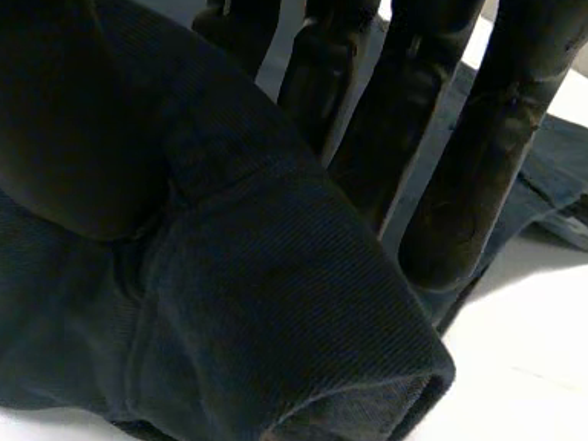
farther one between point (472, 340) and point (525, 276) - Point (525, 276).
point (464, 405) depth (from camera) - 19.0 centimetres.
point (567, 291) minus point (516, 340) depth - 4.5 centimetres.
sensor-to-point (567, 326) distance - 25.0 centimetres.
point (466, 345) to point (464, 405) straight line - 3.0 centimetres.
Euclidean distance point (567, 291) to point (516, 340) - 6.0 centimetres.
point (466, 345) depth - 21.6 centimetres.
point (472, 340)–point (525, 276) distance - 6.7 centimetres.
